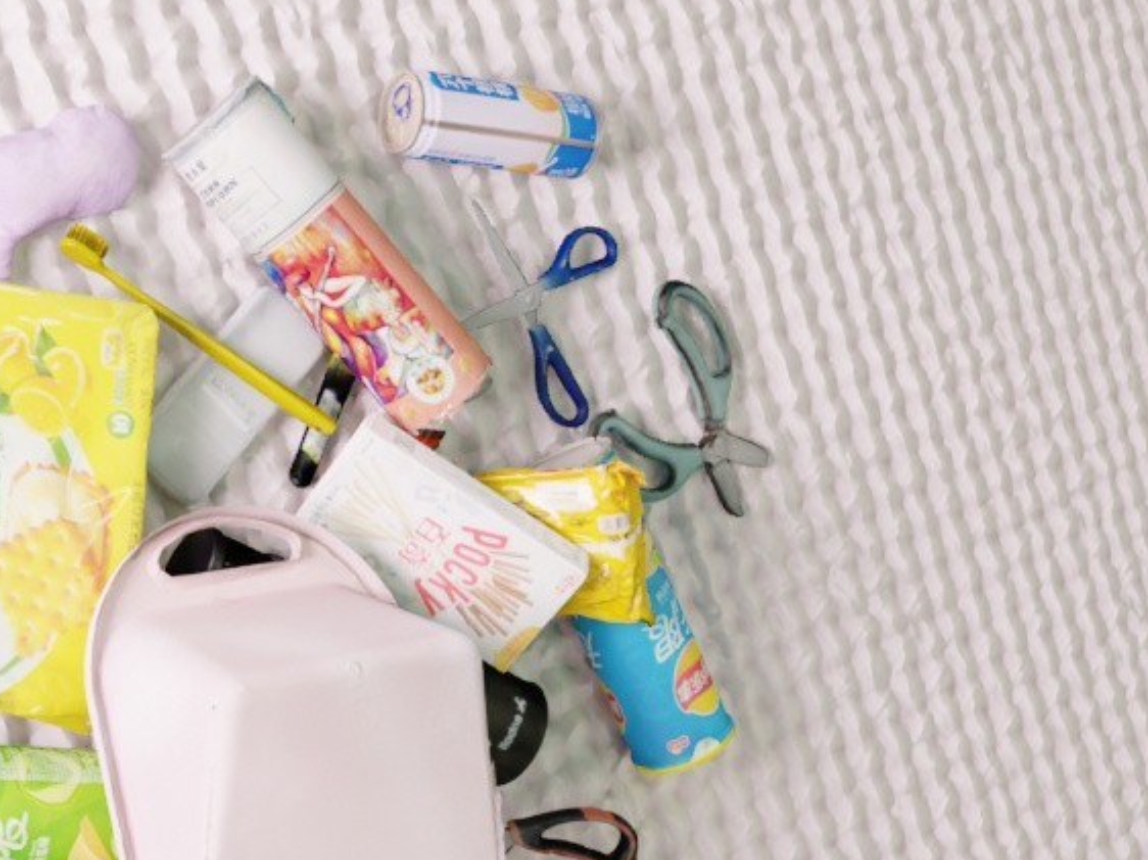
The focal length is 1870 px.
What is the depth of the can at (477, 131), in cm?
115.4
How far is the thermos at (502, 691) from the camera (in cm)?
108.9
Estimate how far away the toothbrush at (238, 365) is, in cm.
104.6
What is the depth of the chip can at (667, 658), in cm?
118.9
